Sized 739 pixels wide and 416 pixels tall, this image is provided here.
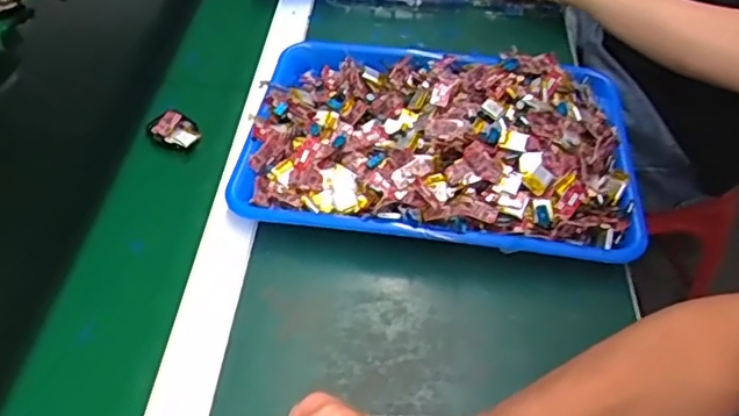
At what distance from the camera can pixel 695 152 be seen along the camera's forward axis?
2.710 ft

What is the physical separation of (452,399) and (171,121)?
36.5cm

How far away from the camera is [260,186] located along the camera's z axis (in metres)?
0.554

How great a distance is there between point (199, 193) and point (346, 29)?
321 millimetres

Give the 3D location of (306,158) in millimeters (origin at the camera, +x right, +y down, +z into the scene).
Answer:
(-52, -40, 540)

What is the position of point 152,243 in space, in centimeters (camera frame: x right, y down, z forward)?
(-18.1, 3.0, 55.2)

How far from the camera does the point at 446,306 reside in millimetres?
491

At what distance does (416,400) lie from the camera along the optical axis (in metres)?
0.438

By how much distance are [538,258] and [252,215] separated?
0.222 metres

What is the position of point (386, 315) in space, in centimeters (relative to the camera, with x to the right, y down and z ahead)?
(1.2, 7.9, 48.4)

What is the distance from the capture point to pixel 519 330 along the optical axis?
489mm

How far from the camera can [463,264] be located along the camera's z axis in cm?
50.1

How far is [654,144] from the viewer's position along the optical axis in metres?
0.839

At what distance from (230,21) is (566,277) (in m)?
0.452

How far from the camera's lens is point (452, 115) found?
0.543m

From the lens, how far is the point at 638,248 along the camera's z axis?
1.621ft

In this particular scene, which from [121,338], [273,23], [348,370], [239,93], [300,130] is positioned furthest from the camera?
[273,23]

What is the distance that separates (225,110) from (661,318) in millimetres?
438

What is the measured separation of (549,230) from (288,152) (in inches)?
8.78

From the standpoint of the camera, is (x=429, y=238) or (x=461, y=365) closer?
(x=461, y=365)

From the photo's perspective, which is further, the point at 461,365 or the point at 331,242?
the point at 331,242

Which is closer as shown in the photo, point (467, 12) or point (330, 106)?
point (330, 106)

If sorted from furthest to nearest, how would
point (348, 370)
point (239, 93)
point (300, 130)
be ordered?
point (239, 93)
point (300, 130)
point (348, 370)
